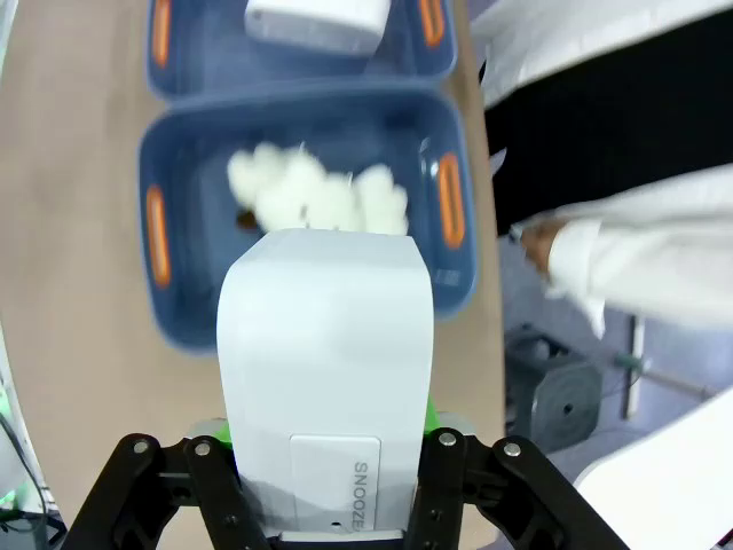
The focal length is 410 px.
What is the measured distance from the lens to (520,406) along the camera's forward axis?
3.505ft

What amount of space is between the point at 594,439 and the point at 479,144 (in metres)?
1.62

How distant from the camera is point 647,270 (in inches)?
14.41

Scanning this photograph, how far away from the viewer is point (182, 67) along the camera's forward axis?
36.9cm

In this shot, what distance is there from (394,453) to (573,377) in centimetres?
110.0

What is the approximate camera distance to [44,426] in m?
0.36

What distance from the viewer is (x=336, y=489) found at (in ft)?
0.30

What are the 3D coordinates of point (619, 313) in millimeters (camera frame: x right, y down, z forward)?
(1047, 126, 1507)

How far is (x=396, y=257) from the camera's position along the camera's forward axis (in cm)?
9.4

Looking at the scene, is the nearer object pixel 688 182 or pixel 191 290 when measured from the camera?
pixel 688 182

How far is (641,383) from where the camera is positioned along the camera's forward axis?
1.57 metres

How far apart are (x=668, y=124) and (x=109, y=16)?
0.60 meters

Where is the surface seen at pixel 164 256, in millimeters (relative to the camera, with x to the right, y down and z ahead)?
(-174, -23, 326)

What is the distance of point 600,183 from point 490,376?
0.822 feet

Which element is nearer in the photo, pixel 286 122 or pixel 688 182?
pixel 688 182

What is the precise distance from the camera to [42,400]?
1.193 feet

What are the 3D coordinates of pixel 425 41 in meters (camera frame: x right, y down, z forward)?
(0.061, -0.254, 0.383)

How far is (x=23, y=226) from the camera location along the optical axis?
13.76 inches

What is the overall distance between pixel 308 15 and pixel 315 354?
355 millimetres

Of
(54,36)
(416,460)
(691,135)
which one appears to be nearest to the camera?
(416,460)

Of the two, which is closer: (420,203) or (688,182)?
(688,182)

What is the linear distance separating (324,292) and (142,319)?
0.38 meters

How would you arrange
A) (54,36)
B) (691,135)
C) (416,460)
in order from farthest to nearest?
(54,36)
(691,135)
(416,460)
